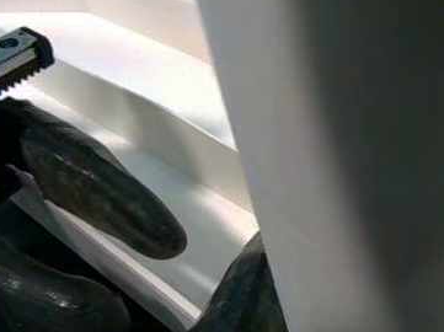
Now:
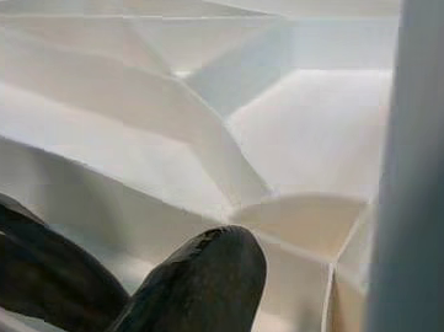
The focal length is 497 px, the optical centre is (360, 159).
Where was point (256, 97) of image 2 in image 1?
hidden
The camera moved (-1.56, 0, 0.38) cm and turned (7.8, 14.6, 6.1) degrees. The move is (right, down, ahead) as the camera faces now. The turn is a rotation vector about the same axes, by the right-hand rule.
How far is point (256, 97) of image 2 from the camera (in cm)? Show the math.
In image 1: hidden, so can't triangulate
Estimated depth: about 23.0 cm
